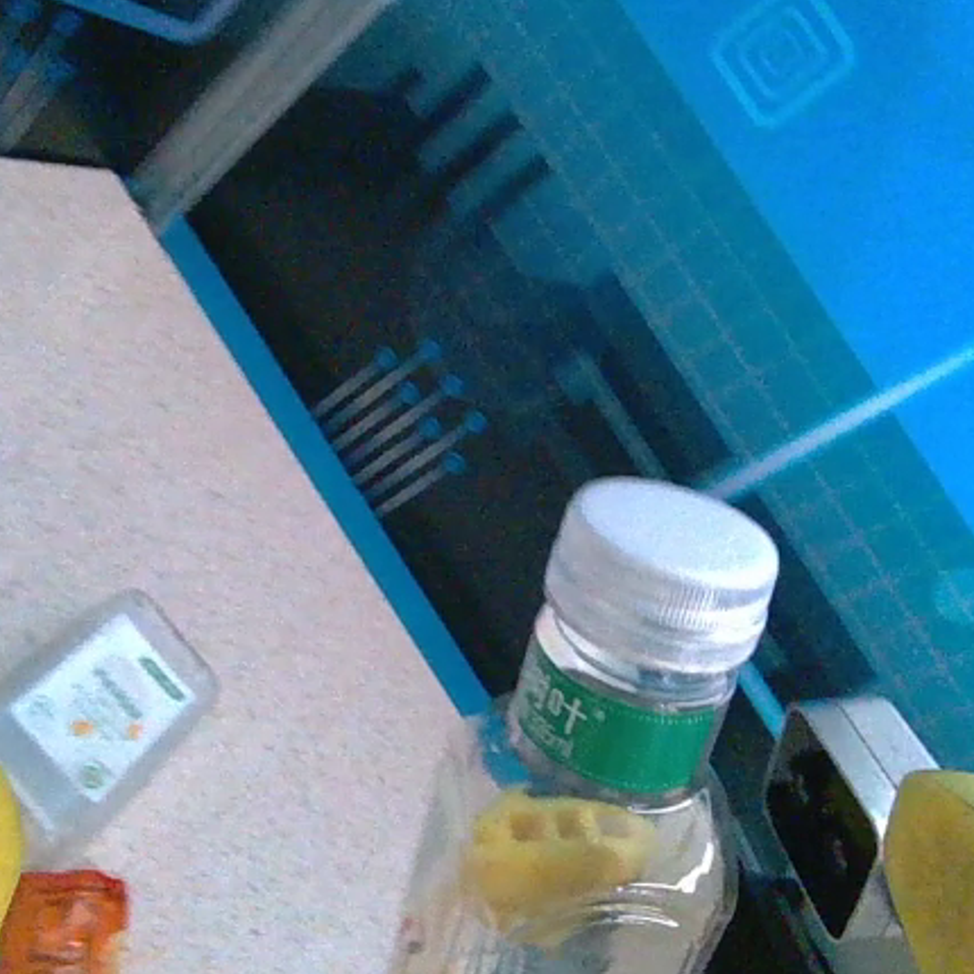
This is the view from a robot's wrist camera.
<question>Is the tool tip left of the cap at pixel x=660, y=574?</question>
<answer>Yes</answer>
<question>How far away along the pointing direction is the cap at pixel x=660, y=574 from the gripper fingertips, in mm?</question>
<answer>66 millimeters</answer>
